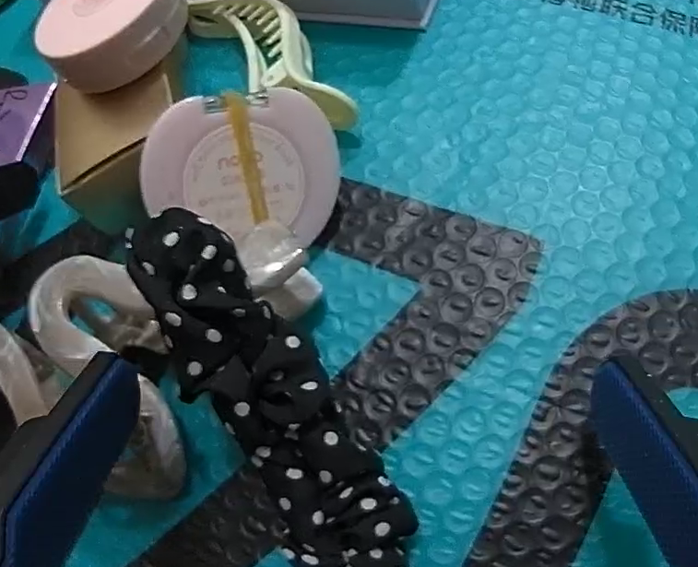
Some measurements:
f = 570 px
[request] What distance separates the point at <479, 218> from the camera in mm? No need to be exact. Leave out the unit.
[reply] 155
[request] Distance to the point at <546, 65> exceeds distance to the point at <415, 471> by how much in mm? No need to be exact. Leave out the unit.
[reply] 30
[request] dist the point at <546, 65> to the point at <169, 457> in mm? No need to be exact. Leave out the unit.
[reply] 163
